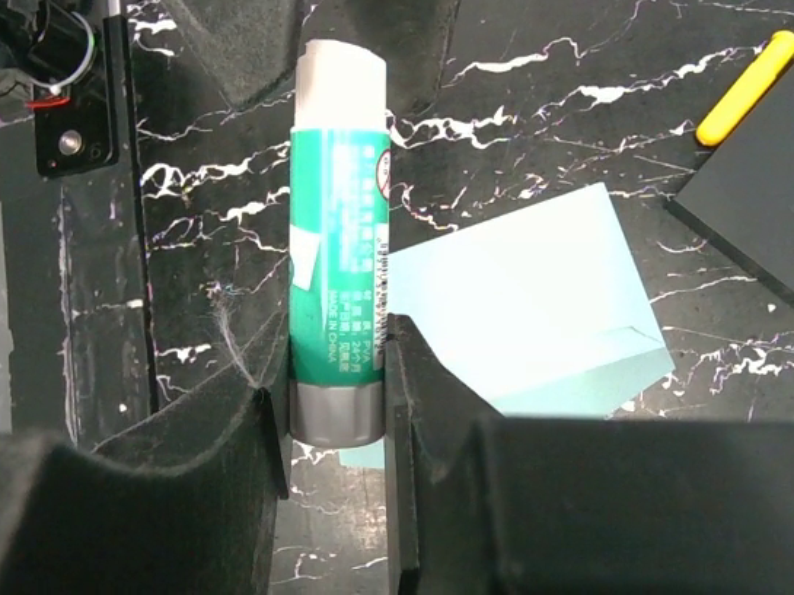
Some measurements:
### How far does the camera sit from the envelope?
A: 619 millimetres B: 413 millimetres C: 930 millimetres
B

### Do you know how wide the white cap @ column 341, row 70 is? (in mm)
17 millimetres

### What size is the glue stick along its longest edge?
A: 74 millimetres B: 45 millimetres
A

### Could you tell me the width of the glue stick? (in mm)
18 millimetres

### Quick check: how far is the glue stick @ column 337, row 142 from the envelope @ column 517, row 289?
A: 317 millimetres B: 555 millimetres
A

